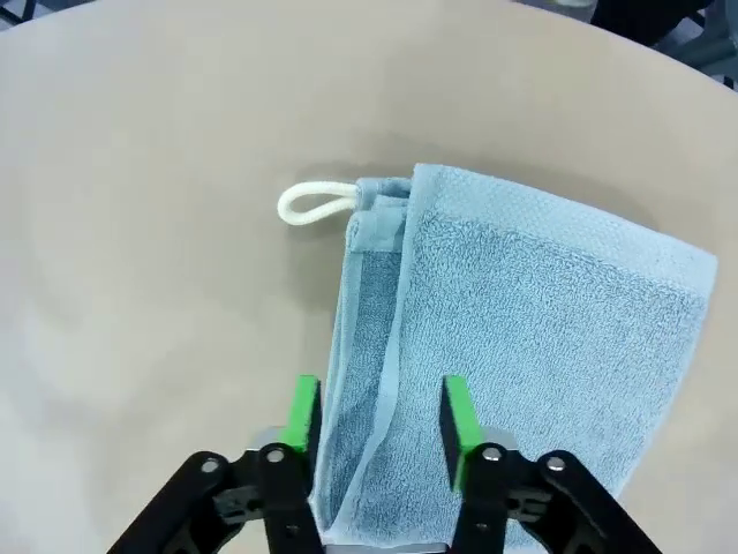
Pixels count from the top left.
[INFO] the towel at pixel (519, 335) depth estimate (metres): 0.162
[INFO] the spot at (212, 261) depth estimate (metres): 0.190
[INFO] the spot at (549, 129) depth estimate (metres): 0.170
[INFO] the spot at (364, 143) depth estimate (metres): 0.176
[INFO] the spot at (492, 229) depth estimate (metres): 0.153
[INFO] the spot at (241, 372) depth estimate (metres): 0.202
